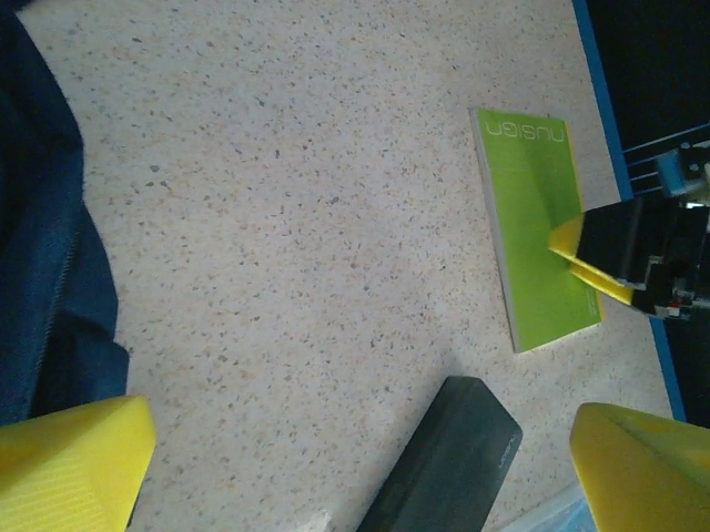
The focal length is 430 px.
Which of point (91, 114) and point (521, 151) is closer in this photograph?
point (91, 114)

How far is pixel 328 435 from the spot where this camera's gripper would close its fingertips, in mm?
178

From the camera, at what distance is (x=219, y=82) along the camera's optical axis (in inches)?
9.76

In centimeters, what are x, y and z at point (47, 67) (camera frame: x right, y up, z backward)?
(-13.2, 8.5, -18.4)

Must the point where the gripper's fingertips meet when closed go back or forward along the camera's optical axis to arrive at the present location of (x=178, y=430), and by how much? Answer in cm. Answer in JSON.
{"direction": "forward", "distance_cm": 11.9}

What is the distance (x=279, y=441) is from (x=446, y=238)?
189 mm

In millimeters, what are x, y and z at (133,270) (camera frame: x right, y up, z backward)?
(-109, -3, -211)

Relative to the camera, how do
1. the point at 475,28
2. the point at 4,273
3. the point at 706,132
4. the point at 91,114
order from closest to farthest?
the point at 4,273
the point at 91,114
the point at 475,28
the point at 706,132

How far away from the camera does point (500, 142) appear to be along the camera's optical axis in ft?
1.265

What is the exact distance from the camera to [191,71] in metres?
0.240

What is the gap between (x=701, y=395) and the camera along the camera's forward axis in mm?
526

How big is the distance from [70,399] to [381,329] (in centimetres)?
17.6

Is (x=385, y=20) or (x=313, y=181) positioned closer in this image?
(x=313, y=181)

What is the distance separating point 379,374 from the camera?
283 millimetres

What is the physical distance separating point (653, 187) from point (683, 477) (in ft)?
1.894

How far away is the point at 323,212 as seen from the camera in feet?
0.904

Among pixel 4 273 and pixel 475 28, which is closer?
pixel 4 273

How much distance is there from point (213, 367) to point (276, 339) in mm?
38

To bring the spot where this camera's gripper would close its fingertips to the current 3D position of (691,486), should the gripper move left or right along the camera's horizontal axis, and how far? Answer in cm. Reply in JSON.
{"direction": "right", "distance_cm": 4.7}

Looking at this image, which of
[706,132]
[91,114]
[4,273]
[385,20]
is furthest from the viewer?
[706,132]

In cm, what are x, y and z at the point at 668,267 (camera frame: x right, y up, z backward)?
(22.5, -0.2, -30.7)

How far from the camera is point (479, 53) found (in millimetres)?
391

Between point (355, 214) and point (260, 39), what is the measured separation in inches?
4.89

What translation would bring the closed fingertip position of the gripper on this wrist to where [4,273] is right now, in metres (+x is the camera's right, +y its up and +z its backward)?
(-0.128, 0.031, -0.062)

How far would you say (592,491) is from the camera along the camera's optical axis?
8.6 centimetres

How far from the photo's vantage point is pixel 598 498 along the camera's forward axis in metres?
0.084

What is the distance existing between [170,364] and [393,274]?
15.3 cm
